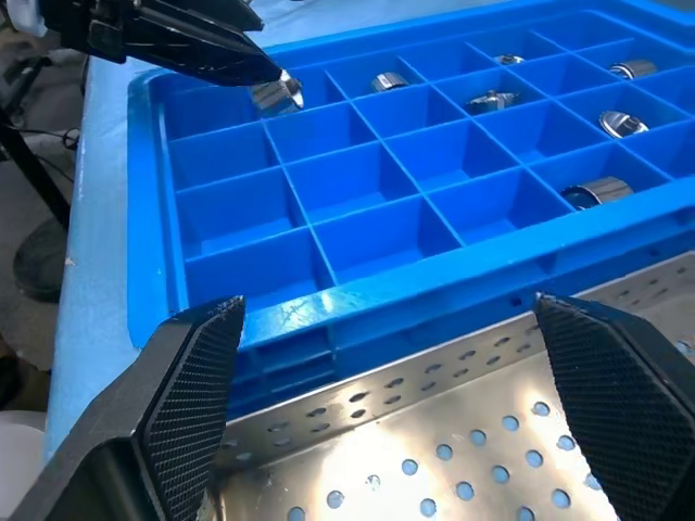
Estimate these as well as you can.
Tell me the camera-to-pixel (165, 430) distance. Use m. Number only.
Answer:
0.063
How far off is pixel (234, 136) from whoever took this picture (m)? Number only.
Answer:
0.247
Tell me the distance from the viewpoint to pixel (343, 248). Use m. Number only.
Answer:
0.212
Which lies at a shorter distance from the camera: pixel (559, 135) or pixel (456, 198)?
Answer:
pixel (456, 198)
